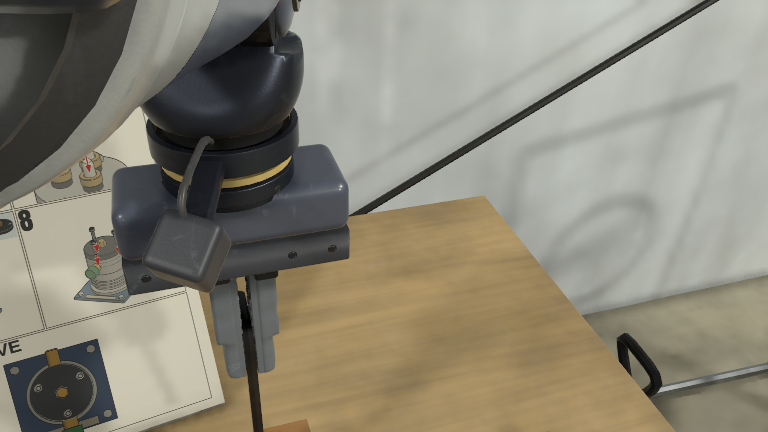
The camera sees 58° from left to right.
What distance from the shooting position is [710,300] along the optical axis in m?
2.00

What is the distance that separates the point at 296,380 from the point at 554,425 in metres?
0.21

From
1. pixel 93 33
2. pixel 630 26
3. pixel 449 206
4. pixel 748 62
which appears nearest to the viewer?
pixel 93 33

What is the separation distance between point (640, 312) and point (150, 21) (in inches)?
80.02

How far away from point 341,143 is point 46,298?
902mm

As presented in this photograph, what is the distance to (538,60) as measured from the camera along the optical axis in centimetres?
138.1

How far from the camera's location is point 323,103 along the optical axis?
4.268 feet

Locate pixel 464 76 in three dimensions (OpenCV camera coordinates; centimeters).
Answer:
(15.8, -27.4, 134.7)

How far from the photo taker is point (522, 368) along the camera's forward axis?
59.5 cm

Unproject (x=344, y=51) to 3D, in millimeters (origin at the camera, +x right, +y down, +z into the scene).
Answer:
(-72, -299, 1248)

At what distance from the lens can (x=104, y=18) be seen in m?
0.07

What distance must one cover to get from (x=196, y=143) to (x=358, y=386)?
1.079ft

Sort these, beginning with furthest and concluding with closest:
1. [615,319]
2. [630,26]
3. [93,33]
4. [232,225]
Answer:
[615,319], [630,26], [232,225], [93,33]

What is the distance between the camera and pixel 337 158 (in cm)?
137.4

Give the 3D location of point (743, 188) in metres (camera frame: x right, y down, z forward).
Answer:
(0.945, -0.072, 1.806)

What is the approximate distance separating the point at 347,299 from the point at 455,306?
0.340ft

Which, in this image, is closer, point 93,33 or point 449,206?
point 93,33

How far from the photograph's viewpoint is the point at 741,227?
6.239 feet

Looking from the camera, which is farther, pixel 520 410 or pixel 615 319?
pixel 615 319

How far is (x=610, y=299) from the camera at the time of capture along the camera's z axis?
191.7 centimetres

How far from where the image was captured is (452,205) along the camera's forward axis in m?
0.80

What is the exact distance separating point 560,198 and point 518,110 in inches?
11.31

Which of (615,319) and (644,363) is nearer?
(644,363)
